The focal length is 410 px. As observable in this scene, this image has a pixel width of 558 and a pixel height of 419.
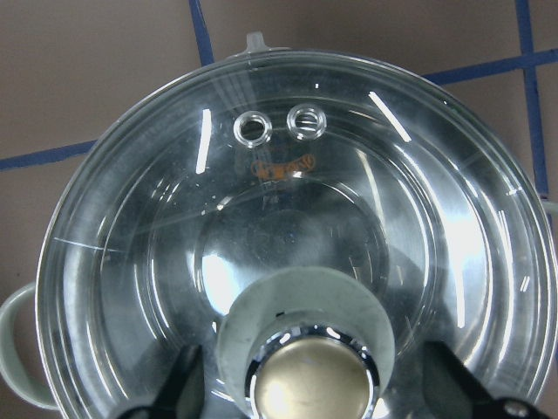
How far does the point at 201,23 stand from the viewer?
29.7 cm

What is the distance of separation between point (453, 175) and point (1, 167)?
326 mm

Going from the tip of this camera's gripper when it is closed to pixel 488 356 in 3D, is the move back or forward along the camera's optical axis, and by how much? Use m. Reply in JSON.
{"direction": "forward", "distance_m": 0.050}

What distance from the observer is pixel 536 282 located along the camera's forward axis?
0.194 metres

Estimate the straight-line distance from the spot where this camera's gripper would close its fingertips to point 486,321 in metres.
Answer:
0.111

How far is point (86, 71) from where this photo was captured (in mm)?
303

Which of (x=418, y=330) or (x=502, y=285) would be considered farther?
(x=418, y=330)

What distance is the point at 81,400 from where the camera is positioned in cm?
19.0

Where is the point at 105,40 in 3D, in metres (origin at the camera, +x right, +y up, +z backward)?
(-0.130, 0.125, -0.300)

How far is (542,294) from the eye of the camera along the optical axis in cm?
19.3

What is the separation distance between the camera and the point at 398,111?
0.193 m

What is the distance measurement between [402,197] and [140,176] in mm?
150

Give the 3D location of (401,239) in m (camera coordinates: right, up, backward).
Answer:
(0.077, -0.019, -0.260)

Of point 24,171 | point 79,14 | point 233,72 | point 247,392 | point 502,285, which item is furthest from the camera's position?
point 24,171

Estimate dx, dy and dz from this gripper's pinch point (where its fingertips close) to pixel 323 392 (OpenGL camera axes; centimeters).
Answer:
(0.3, -0.3, 2.5)

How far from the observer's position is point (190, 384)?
128 mm

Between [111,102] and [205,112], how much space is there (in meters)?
0.150

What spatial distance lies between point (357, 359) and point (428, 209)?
0.128m

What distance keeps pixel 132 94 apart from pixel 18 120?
3.57 inches

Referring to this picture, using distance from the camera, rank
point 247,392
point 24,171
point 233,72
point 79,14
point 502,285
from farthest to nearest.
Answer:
1. point 24,171
2. point 79,14
3. point 502,285
4. point 233,72
5. point 247,392

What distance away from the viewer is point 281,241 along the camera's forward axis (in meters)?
0.275

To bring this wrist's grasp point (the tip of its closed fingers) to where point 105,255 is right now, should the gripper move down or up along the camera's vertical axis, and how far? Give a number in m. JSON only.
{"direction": "up", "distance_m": 0.035}

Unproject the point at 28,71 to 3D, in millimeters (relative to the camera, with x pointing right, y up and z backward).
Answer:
(-189, 104, -303)

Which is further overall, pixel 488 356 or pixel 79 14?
pixel 79 14

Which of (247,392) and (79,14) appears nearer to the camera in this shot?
(247,392)

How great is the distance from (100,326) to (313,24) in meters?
0.246

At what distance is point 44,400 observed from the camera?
0.674 feet
